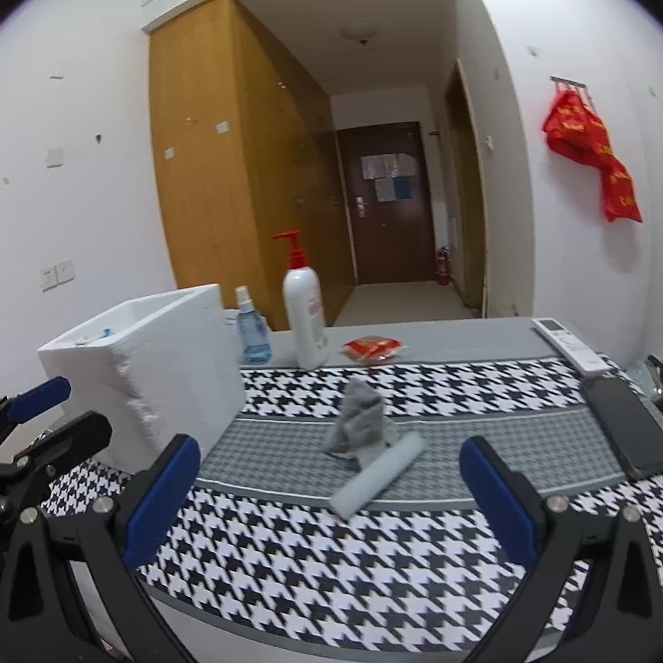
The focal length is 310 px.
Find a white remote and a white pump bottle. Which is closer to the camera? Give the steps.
White remote: pixel (568, 344), depth ≈ 36.5 cm
White pump bottle: pixel (306, 319), depth ≈ 43.0 cm
Comparison: 36.5 < 43.0
Answer: white remote
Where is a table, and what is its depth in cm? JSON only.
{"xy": [431, 556], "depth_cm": 17.5}
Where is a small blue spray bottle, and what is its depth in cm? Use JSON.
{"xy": [252, 334], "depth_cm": 50.2}
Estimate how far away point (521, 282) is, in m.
1.29
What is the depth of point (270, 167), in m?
1.56
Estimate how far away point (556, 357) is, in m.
0.37
